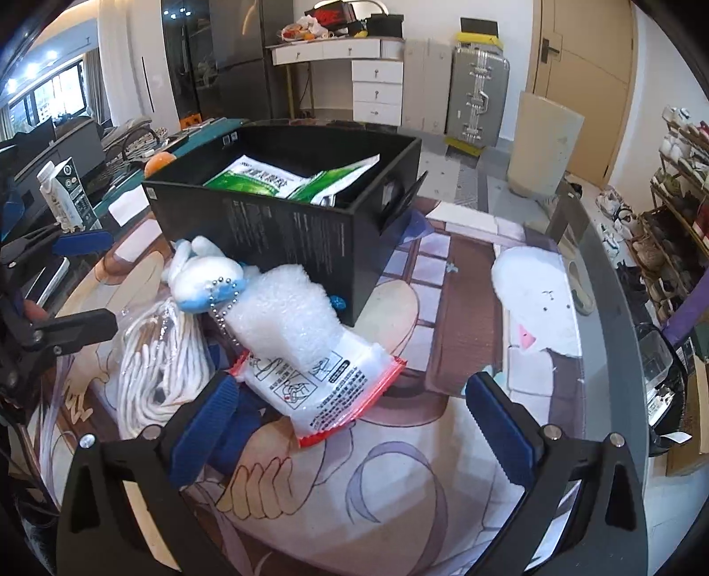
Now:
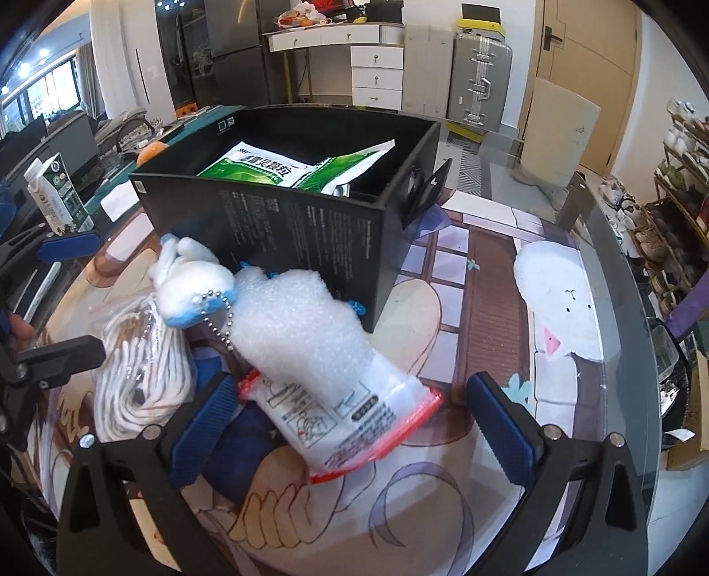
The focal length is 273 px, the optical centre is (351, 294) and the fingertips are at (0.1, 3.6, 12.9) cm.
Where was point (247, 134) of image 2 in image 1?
[248, 148]
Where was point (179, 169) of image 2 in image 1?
[187, 179]
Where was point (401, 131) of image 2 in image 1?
[385, 147]
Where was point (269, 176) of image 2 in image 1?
[267, 188]
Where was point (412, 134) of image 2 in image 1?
[394, 150]
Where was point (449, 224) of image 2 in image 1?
[432, 232]
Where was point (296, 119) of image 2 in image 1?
[293, 136]
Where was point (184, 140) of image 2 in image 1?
[191, 152]
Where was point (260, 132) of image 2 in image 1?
[260, 147]
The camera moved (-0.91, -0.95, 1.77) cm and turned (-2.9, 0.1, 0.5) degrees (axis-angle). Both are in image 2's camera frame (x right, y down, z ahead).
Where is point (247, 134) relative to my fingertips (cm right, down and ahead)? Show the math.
Same point in image 1: (248, 148)
Lens distortion: too large to triangulate
Depth ≈ 20.1 cm
Right of the camera ≈ -9.4 cm
Down from the camera ≈ -14.4 cm
From the fingertips = (right, down, depth) - fingertips = (-9.4, -14.4, 20.1) - (0.1, 3.6, 12.9) = (-9.5, -18.0, 7.2) cm
Between the fingers? no
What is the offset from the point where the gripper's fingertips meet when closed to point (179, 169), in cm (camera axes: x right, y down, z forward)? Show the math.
Same point in image 1: (187, 179)
Lens distortion: too large to triangulate
Depth ≈ 16.1 cm
Right of the camera ≈ -13.1 cm
Down from the camera ≈ -9.6 cm
From the fingertips = (right, down, depth) - fingertips = (-13.1, -9.6, 16.1) - (0.1, 3.6, 12.9) = (-13.2, -13.2, 3.2) cm
Between the fingers? no
